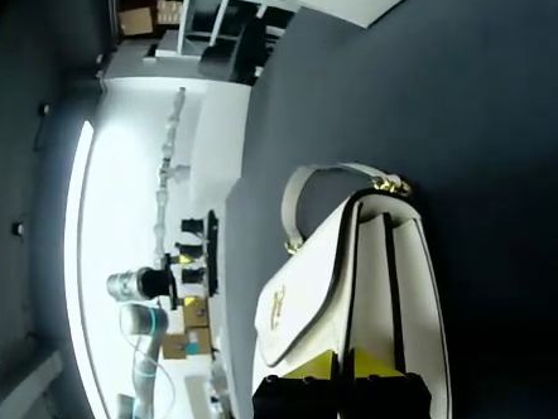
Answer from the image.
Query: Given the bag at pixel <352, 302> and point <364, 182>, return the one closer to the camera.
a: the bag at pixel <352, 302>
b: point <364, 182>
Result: a
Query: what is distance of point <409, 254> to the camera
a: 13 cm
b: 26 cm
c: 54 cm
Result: a
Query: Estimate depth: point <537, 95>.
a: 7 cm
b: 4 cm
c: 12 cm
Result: a
